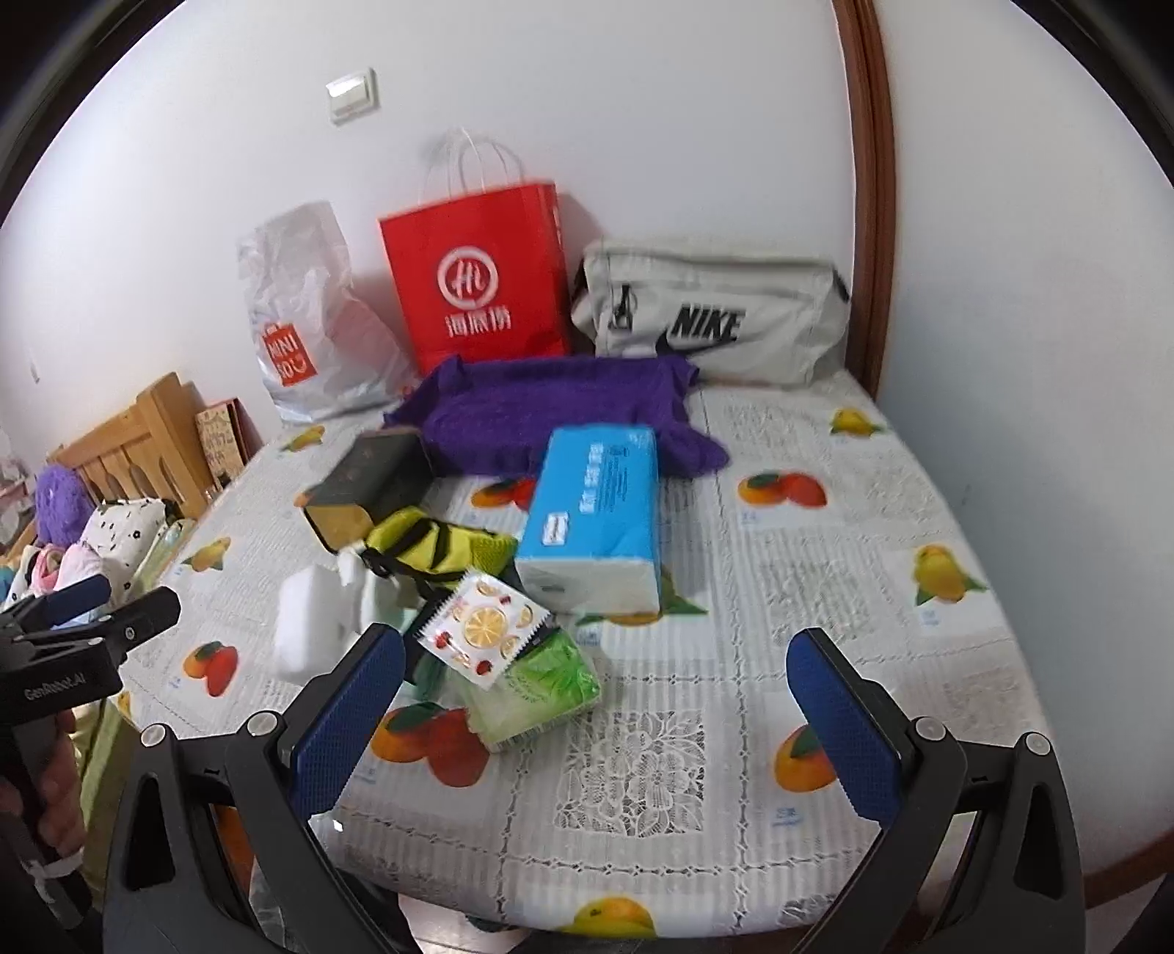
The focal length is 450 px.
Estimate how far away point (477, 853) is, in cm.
18.0
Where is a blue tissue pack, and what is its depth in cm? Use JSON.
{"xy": [588, 551], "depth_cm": 27.5}
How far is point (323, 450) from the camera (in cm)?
53.6
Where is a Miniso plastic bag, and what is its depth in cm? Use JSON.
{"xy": [328, 359], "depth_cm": 52.6}
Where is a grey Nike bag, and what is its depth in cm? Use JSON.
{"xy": [748, 316], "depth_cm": 50.5}
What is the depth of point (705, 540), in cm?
34.8
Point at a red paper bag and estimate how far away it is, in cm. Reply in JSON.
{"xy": [478, 269], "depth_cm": 53.2}
